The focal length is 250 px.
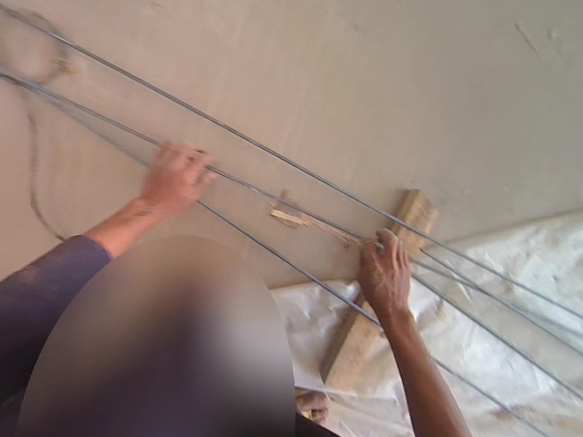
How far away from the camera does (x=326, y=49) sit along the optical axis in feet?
1.56

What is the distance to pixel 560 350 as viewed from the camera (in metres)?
0.56

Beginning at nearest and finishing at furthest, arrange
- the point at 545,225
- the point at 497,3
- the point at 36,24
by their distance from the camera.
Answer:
the point at 36,24
the point at 545,225
the point at 497,3

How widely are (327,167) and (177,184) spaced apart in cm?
26.4

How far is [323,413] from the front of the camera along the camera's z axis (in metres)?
0.49

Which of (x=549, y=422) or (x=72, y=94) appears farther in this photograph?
(x=549, y=422)

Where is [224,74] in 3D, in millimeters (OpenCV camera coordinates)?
(-123, -265, 466)

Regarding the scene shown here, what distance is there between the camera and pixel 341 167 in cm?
47.5

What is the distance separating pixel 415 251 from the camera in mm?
476

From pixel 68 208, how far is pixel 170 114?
244 millimetres

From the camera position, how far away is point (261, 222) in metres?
0.49

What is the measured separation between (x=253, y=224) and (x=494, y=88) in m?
0.60

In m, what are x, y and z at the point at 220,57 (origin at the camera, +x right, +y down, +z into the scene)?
(-0.130, -0.296, 0.464)

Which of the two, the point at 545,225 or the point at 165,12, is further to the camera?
the point at 545,225

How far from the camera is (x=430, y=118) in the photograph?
0.64 m

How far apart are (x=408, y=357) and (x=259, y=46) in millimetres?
578

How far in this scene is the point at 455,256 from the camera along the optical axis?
51.4cm

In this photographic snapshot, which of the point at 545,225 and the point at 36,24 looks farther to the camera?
the point at 545,225

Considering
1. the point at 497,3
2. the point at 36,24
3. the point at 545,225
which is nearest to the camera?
the point at 36,24

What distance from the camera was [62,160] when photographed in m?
0.44

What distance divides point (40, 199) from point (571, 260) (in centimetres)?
100.9

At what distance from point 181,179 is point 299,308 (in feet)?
1.03

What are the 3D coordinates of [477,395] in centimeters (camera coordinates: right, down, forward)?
(38.2, 36.3, 51.9)
